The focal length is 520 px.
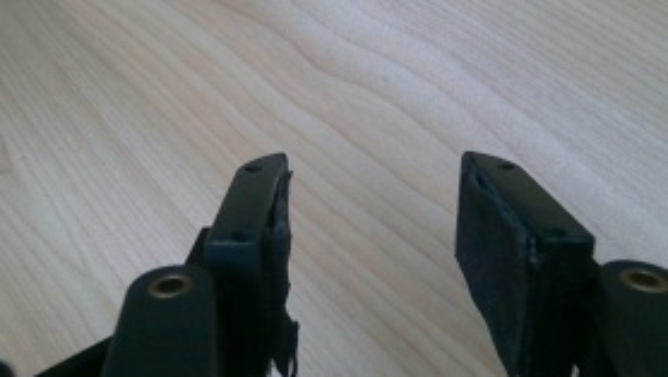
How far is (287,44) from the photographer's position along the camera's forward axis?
18.9cm

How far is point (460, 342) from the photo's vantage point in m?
0.16

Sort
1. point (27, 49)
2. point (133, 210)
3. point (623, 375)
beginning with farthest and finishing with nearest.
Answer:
point (27, 49)
point (133, 210)
point (623, 375)

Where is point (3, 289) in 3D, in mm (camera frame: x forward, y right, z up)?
(180, -114, -35)

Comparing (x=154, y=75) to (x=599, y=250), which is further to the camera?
(x=154, y=75)

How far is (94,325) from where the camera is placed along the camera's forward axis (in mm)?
172

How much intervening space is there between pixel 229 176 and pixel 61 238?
0.207 ft

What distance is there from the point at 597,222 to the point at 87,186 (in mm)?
170

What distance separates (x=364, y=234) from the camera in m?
0.17

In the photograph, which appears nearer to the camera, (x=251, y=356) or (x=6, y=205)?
(x=251, y=356)

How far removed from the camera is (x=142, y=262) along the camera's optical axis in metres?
0.17

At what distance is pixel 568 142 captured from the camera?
16.6 centimetres

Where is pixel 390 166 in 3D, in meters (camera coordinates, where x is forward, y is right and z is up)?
(0.172, 0.018, 0.007)

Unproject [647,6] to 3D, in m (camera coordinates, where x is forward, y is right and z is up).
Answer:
(0.173, 0.106, 0.062)

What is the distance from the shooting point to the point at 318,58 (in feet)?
0.61

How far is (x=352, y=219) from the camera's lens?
6.66 inches

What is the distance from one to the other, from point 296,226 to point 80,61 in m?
0.11

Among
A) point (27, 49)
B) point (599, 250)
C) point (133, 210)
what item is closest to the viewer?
point (599, 250)

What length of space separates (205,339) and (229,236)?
0.058ft

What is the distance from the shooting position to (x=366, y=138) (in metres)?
0.17

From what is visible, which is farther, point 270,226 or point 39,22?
point 39,22

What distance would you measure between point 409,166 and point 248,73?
0.07 meters

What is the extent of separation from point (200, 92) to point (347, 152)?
59 millimetres
